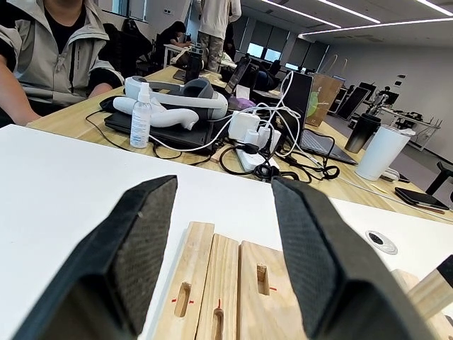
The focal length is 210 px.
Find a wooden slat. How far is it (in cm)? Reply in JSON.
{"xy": [178, 320], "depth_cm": 18.7}
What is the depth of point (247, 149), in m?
0.559
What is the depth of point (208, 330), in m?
0.187
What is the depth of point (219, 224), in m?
0.332
